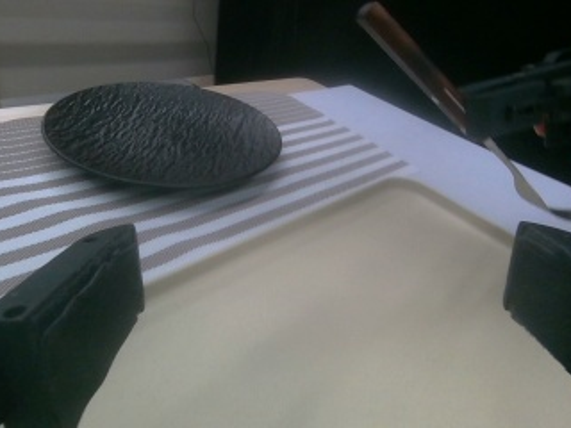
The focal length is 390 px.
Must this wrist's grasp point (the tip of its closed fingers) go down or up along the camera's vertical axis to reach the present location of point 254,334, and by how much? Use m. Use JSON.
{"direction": "down", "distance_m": 0.060}

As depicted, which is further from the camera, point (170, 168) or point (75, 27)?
point (75, 27)

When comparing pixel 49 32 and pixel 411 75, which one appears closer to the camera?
pixel 411 75

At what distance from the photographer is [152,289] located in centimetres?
22.2

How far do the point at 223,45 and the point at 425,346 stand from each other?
1.578 metres

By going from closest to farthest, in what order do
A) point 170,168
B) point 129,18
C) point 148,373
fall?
point 148,373
point 170,168
point 129,18

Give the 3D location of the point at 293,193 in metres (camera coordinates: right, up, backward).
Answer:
(0.007, 0.018, -0.348)

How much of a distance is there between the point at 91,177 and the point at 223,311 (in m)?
0.171

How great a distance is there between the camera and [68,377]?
64 millimetres

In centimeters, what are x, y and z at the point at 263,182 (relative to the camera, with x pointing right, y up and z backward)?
(-2.0, 2.8, -35.3)

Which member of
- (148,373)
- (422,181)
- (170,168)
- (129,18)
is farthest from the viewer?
(129,18)

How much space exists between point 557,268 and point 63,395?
0.093 m

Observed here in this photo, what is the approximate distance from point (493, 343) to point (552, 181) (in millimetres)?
324

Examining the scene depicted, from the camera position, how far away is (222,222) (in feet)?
0.975

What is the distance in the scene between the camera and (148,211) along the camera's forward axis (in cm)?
29.1

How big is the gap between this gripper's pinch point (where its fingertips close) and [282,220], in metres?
0.199

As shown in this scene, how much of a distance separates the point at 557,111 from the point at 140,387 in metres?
0.252

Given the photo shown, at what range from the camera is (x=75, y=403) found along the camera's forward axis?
6.6 cm

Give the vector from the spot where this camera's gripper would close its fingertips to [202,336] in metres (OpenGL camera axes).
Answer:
(-0.054, -0.059, -0.097)

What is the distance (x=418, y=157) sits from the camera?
0.460 meters

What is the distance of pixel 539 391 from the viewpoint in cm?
22.1

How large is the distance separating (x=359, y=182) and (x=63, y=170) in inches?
10.42

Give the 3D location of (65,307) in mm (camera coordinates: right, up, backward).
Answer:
(-37, -16, -64)

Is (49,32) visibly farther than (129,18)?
No

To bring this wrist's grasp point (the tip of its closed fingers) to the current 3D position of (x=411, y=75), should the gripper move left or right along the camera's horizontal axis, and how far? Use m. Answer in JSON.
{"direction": "right", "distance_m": 0.057}

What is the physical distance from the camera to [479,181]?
43.8cm

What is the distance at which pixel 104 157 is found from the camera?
31.3 centimetres
